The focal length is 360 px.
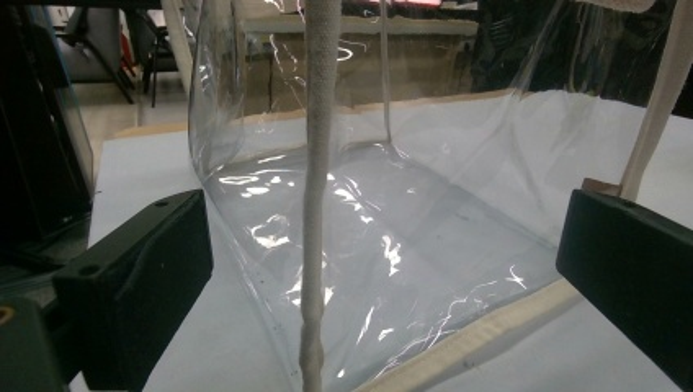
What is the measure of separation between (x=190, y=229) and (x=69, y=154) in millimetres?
1561

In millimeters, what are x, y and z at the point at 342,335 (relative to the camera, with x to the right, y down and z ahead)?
(-2, 70, 178)

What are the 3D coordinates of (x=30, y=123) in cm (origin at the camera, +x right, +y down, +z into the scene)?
(-102.8, -23.7, 114.4)

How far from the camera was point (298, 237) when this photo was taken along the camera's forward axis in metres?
0.24

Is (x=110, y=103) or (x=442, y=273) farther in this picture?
(x=110, y=103)

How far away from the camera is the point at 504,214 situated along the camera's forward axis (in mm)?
284

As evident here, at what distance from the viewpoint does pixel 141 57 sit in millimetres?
2422

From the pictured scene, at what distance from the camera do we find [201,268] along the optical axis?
3.38 inches

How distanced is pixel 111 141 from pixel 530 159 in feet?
1.47

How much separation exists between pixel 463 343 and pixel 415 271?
0.06 meters

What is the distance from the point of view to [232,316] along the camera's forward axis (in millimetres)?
188

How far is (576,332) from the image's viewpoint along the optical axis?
18.3cm

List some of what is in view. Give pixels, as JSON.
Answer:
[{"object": "clear box", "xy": [393, 245]}]

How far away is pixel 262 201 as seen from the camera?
281mm

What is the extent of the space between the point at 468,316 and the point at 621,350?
73 mm

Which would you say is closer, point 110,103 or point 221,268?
point 221,268

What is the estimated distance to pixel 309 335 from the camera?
11.5cm

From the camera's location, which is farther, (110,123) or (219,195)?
(110,123)
